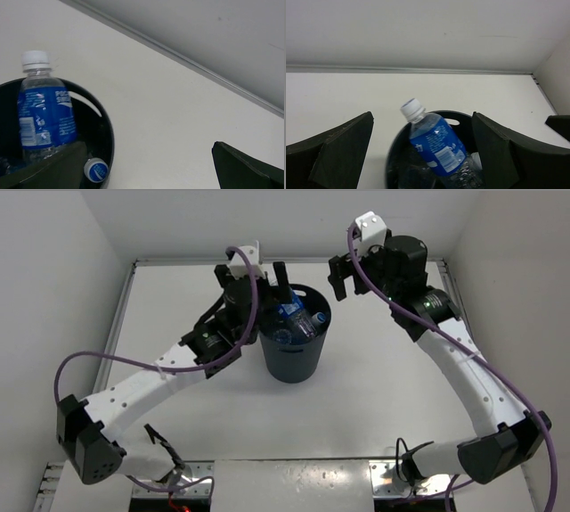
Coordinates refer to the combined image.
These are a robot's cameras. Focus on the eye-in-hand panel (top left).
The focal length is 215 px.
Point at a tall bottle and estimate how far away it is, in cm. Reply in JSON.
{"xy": [43, 112], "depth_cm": 23.9}
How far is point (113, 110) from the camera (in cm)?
53.8
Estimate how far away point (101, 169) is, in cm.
28.2
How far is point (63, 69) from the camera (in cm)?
56.4
